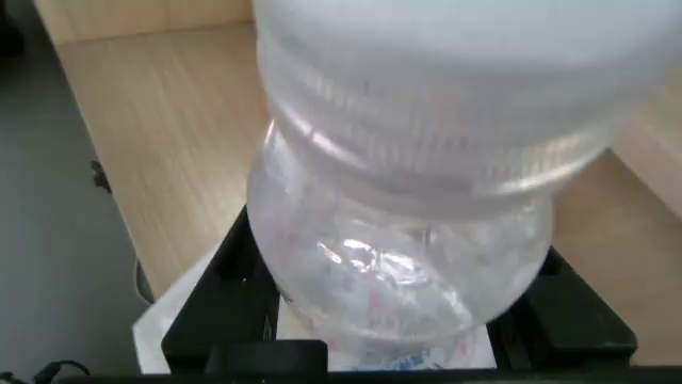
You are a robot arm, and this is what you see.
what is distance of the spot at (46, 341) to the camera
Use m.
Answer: About 0.739 m.
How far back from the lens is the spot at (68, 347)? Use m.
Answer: About 0.745 m.
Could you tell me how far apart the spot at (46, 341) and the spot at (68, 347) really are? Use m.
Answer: About 0.046 m.
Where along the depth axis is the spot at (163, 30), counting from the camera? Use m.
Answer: About 0.461 m.
